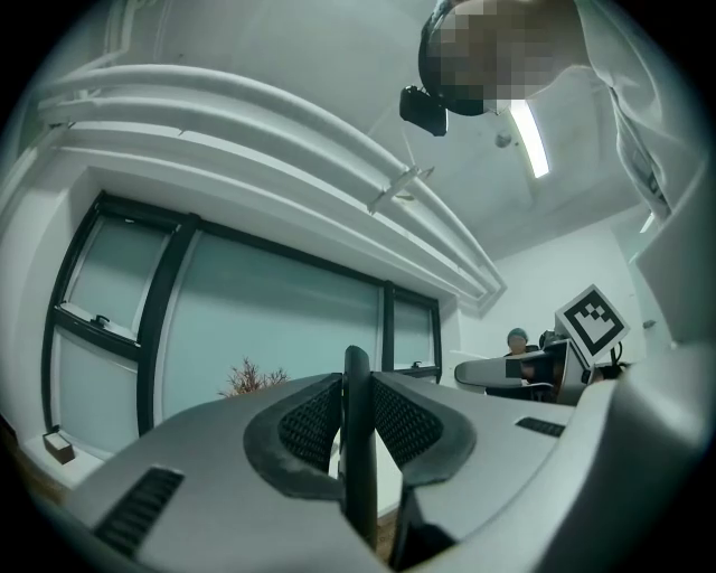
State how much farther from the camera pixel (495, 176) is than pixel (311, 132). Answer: 1.11 m
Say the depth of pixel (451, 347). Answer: 1.78 m
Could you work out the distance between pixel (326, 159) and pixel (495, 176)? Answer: 2.52 m
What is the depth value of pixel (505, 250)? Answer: 2.28 m
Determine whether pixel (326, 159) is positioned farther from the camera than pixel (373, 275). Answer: no
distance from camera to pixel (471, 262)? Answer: 1.67 m
